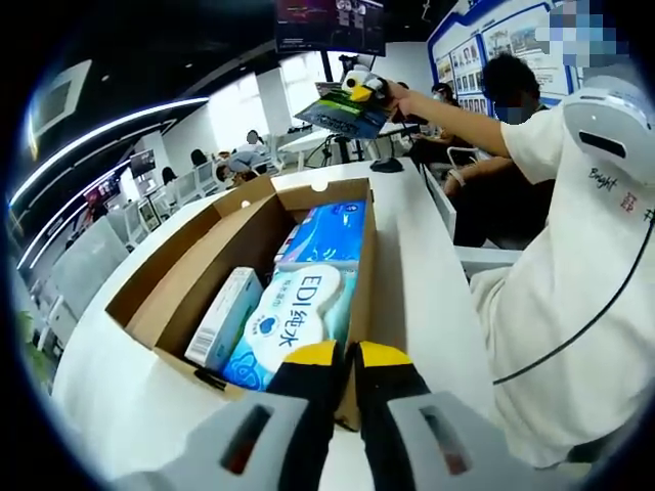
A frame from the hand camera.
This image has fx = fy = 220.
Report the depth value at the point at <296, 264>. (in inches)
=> 8.9 inches
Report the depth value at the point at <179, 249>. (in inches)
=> 11.1 inches
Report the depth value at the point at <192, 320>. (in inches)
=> 6.2 inches
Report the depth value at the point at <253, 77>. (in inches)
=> 136.5 inches
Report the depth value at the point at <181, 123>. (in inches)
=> 154.9 inches
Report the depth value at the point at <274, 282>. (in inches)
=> 8.0 inches
